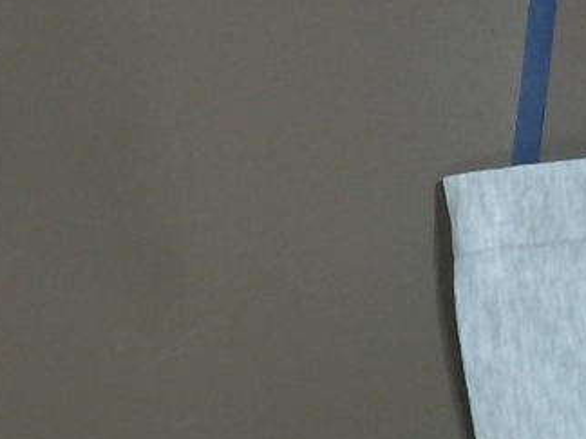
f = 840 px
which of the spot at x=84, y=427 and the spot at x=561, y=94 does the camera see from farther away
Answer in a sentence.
Of the pair the spot at x=84, y=427 and the spot at x=561, y=94, the one farther out is the spot at x=561, y=94.
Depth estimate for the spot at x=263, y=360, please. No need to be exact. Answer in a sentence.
In this image, the depth of the spot at x=263, y=360 is roughly 0.25 m.
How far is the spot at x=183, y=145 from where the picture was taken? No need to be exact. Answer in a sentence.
From the lens, the spot at x=183, y=145 is about 0.26 m away.
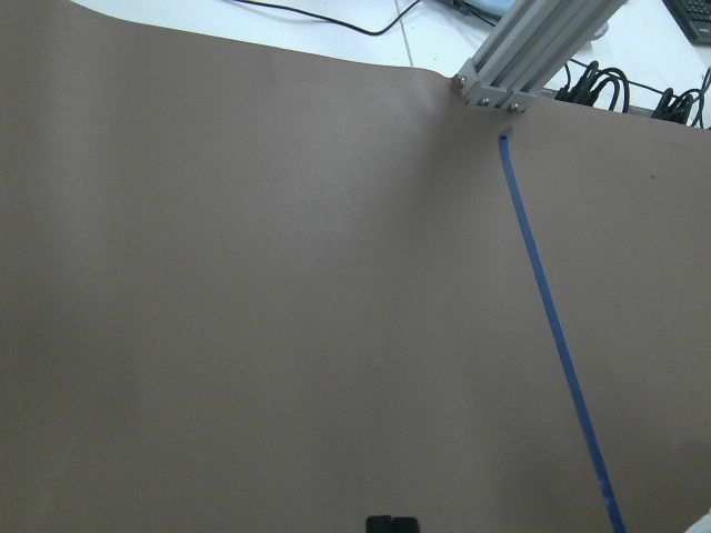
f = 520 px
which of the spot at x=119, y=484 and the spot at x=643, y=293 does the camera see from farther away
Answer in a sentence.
Of the pair the spot at x=119, y=484 and the spot at x=643, y=293, the one farther out is the spot at x=643, y=293.
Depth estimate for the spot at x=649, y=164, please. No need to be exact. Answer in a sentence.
In this image, the depth of the spot at x=649, y=164 is roughly 0.52 m.
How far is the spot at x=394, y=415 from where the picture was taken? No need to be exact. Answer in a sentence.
From the lens, the spot at x=394, y=415 is about 0.31 m away.
